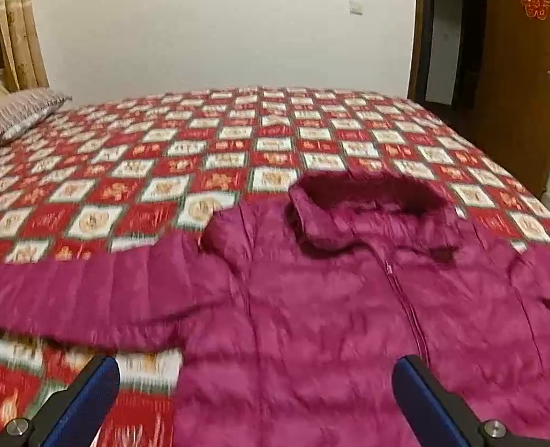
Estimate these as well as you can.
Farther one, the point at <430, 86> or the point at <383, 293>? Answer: the point at <430, 86>
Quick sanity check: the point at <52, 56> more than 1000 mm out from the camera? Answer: yes
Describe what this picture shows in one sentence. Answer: A magenta jacket lies spread out on a bed with a red and white checked cover, with two gripper fingers visible at the bottom of the view.
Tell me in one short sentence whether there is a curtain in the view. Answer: Yes, there is a curtain at the upper left.
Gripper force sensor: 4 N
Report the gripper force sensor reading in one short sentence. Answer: The gripper force sensor reads 4 N.
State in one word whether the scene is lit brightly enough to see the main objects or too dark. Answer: Bright
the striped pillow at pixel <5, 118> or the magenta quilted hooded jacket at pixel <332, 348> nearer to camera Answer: the magenta quilted hooded jacket
